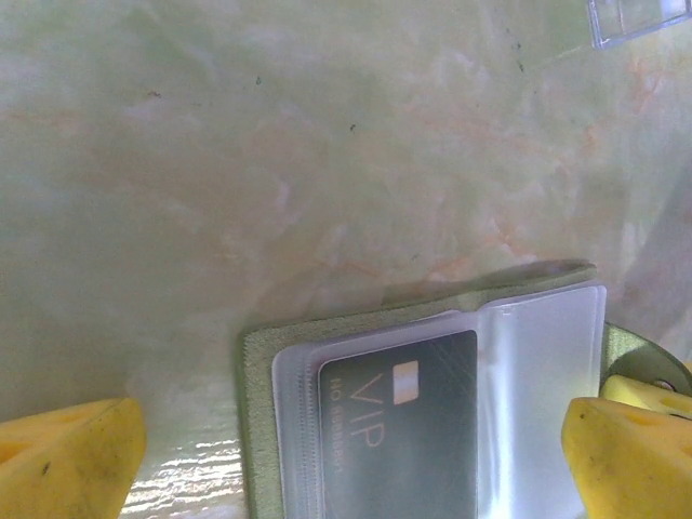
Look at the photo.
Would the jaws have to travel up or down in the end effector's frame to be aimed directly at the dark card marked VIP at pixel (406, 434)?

Down

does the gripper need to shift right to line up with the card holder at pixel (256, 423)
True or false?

False

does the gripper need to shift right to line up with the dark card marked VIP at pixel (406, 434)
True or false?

True

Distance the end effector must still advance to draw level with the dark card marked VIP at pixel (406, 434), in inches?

About 0.6 inches

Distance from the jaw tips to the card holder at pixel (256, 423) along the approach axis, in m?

About 0.006 metres

